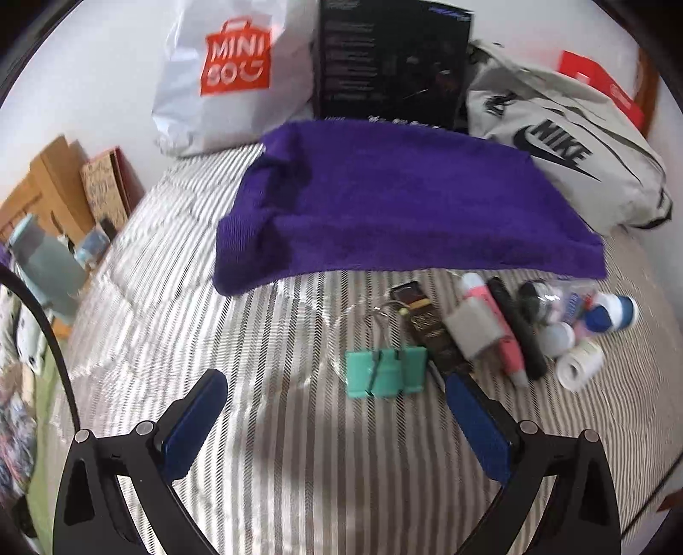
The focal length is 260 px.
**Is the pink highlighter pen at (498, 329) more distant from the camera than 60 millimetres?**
Yes.

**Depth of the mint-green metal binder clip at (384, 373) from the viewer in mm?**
129 millimetres.

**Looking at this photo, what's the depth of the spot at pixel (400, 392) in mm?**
132 millimetres.

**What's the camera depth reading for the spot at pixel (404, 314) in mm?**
155 millimetres.

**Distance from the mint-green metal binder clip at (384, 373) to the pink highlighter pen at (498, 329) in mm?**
71 millimetres.

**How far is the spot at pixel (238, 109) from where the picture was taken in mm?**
247 millimetres.

